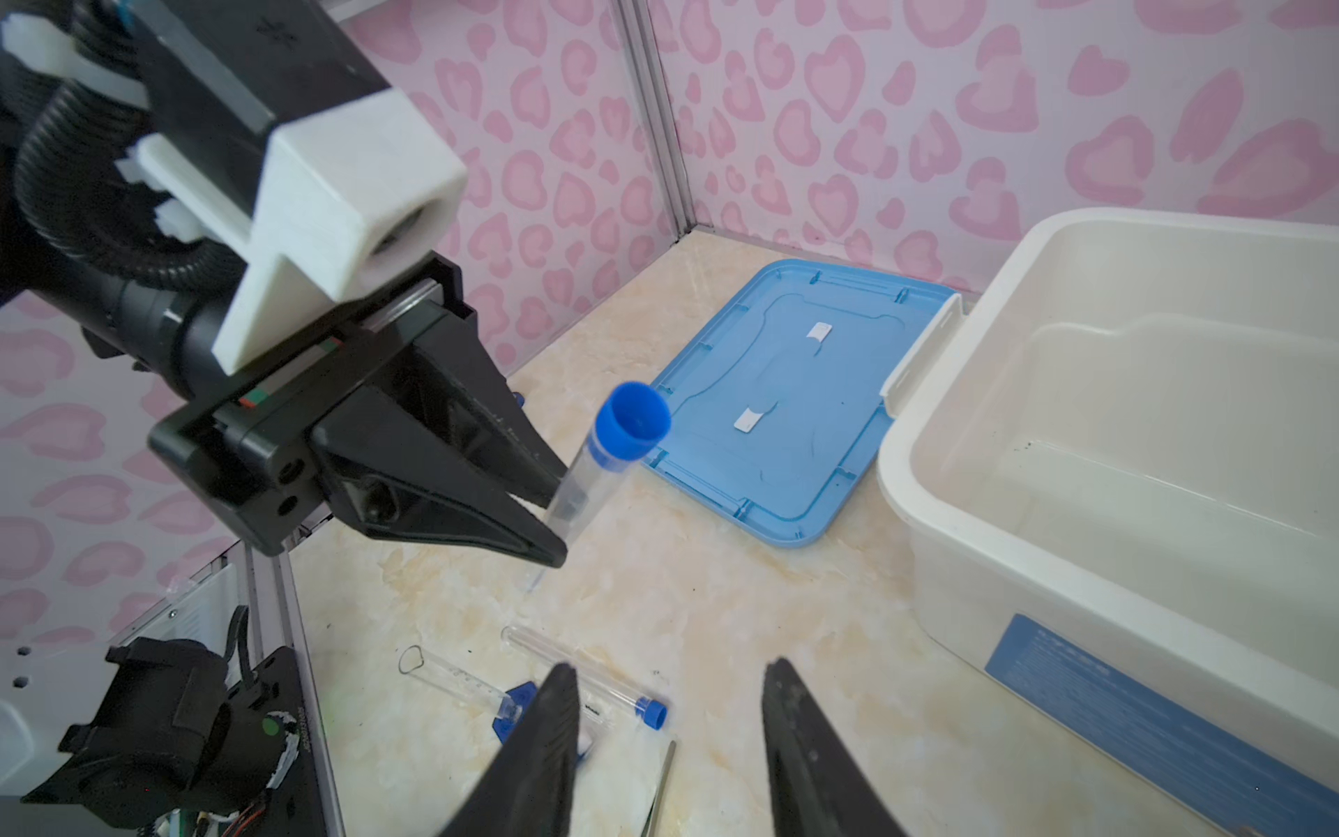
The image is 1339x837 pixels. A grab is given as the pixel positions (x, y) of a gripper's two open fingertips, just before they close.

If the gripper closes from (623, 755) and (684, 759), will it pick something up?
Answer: No

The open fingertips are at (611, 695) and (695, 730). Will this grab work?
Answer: Yes

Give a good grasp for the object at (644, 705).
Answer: [[637, 741], [663, 684]]

